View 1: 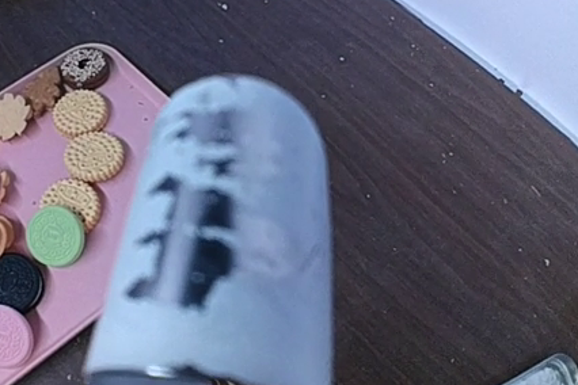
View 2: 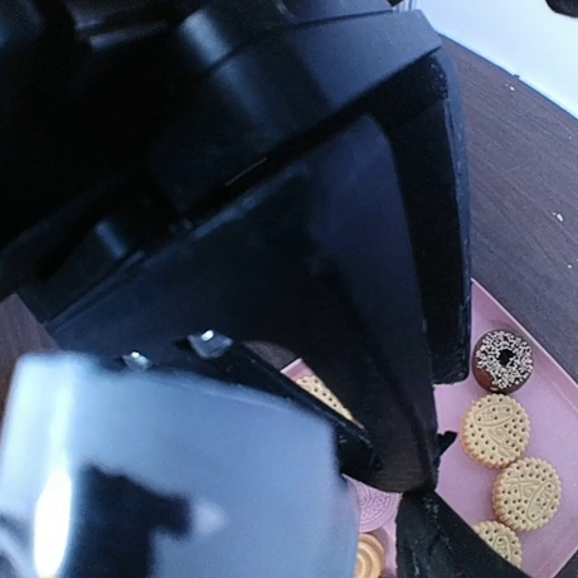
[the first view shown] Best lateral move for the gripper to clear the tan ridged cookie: right.
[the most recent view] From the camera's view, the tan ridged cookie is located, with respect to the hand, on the right.
